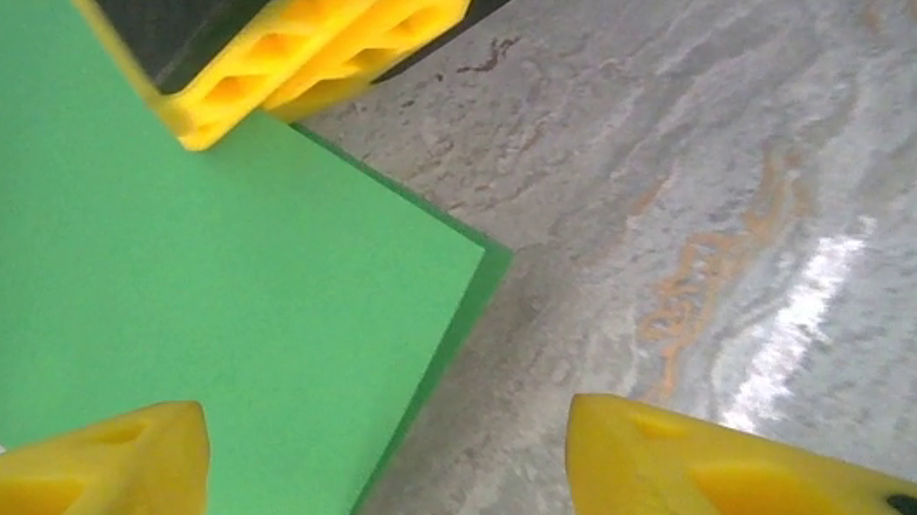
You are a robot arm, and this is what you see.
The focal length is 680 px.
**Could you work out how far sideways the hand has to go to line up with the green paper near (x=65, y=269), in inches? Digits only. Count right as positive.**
-2.7

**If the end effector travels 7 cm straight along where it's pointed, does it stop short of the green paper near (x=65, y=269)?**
no

